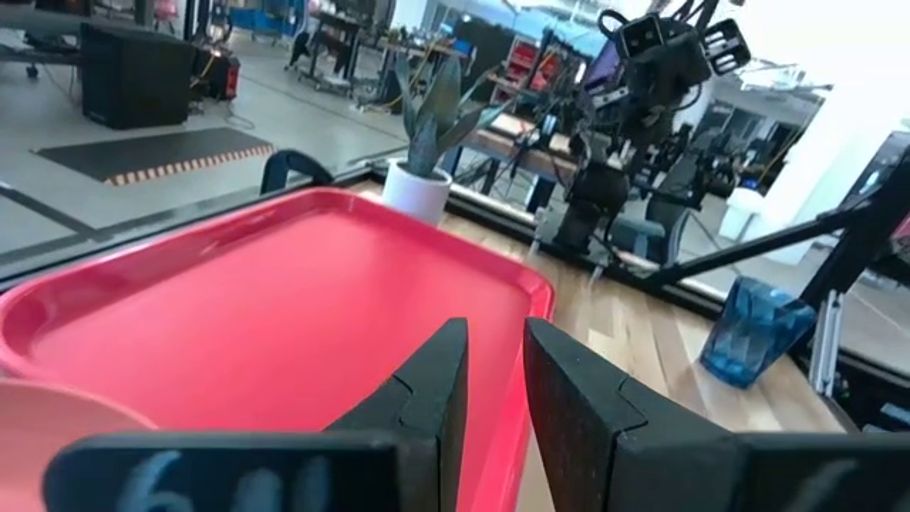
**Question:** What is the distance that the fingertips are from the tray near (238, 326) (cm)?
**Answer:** Around 32 centimetres.

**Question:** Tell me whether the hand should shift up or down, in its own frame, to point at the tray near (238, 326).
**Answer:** Down.

